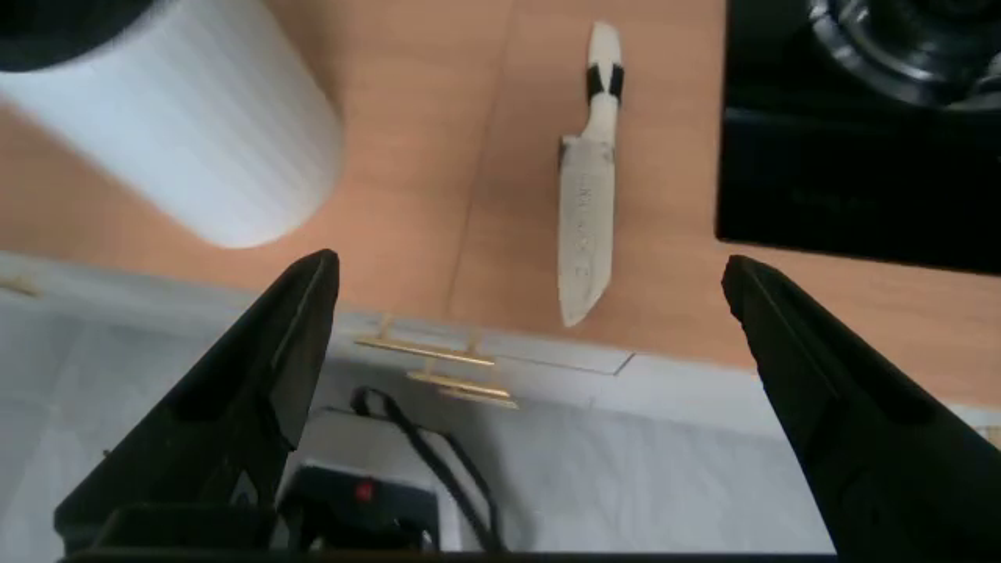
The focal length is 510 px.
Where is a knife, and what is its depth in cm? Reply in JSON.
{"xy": [588, 147], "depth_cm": 39.1}
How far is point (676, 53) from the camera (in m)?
0.415
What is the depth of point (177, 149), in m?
0.312
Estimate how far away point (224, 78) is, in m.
0.305
